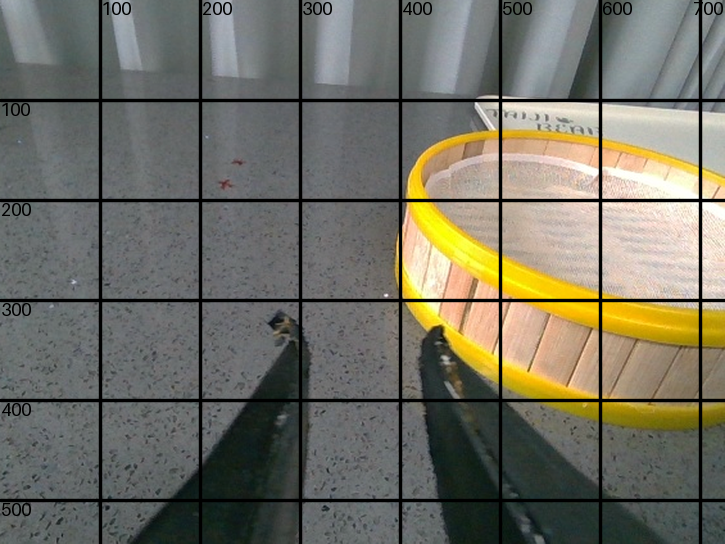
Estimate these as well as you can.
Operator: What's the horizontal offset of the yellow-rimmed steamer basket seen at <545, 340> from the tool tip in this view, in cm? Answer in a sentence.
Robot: The left/right gap between the gripper fingers and the yellow-rimmed steamer basket seen at <545, 340> measures 9.7cm right.
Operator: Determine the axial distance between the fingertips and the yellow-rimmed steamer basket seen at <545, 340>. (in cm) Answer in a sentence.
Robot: Along the tool axis, the yellow-rimmed steamer basket seen at <545, 340> sits beyond the tool tip by 10.2cm.
